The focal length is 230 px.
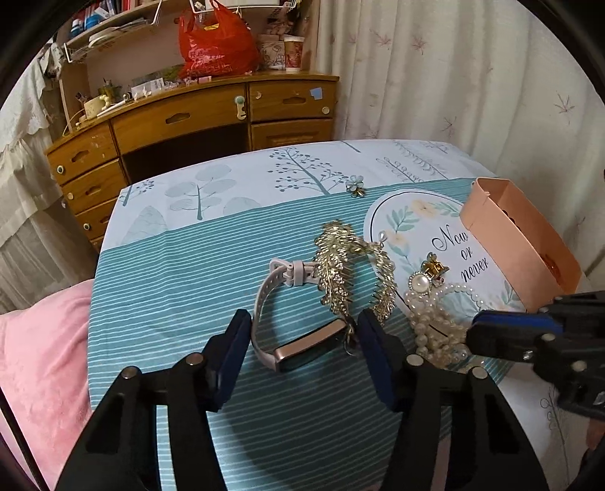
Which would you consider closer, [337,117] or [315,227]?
[315,227]

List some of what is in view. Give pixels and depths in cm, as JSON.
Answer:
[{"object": "watch", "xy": [299, 346], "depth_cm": 10.9}, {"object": "gold comb", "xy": [340, 264], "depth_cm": 13.4}]

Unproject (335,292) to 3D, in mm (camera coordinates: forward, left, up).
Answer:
(129, -19, -21)

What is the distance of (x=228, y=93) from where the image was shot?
24.01 inches

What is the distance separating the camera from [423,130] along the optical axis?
0.523m

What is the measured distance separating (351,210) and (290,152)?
0.459 ft

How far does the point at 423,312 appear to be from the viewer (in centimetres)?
14.2

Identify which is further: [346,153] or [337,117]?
[337,117]

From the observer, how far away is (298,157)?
28.8 centimetres

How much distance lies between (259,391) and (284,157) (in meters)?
0.270

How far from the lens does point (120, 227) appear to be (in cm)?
19.1

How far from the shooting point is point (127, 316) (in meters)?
0.132

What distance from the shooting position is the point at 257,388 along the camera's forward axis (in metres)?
0.112

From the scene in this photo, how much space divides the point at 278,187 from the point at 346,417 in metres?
0.215

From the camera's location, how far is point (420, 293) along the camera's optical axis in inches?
6.05

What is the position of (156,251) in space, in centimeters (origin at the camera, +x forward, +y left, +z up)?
(17.3, 12.5, 0.4)

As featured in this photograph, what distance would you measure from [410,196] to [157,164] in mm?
853

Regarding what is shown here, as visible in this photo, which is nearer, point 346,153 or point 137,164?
point 346,153
